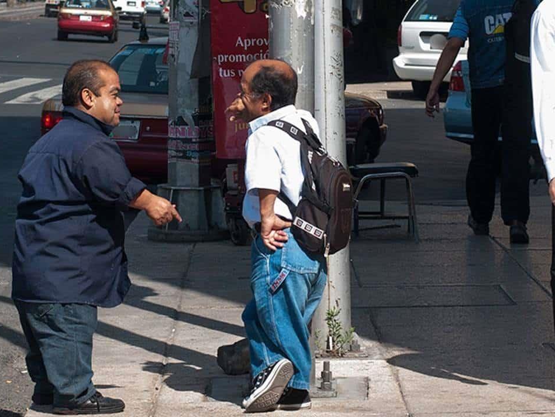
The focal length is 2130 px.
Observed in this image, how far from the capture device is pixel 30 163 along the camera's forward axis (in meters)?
9.07

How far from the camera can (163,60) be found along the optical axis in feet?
72.5

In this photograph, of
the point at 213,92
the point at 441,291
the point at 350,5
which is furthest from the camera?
the point at 350,5

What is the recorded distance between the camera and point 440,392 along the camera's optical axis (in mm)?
9776

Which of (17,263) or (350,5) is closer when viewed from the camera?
(17,263)

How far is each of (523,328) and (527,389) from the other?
1.99 metres

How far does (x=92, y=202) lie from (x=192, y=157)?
8275 mm

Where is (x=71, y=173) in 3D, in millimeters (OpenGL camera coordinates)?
(-859, 145, -8878)

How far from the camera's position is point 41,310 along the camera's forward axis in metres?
8.95

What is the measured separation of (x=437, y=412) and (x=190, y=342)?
8.93 ft

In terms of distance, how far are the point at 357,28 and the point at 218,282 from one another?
39.1m

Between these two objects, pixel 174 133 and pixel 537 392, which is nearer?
pixel 537 392

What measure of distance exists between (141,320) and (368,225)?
18.6 ft

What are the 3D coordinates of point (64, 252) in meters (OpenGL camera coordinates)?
(-0.89, -0.18, -8.94)

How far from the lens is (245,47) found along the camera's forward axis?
15778 mm

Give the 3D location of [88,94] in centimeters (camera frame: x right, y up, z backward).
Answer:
(-81, 49, -914)

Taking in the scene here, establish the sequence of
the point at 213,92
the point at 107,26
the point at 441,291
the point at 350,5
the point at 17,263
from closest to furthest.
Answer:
the point at 17,263 < the point at 441,291 < the point at 213,92 < the point at 350,5 < the point at 107,26

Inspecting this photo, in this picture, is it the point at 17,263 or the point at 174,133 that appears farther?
the point at 174,133

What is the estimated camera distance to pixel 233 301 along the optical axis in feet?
43.7

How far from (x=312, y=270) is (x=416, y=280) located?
5028 mm

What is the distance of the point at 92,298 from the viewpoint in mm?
9026

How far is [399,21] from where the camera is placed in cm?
5448

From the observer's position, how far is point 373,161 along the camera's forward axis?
24.7 metres
